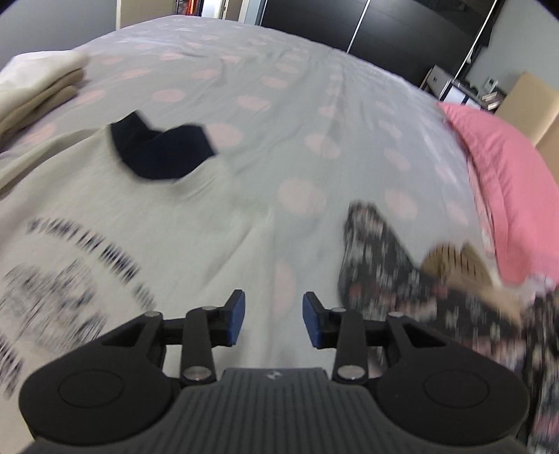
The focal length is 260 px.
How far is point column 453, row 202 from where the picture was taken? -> Looks like 490 mm.
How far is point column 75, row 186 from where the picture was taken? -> Looks like 272 mm.
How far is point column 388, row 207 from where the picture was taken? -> Looks like 407 mm.
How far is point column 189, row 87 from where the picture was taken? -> Looks like 478 mm.
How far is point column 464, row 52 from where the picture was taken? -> Looks like 1298 mm.
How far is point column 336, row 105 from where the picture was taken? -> Looks like 586 mm.
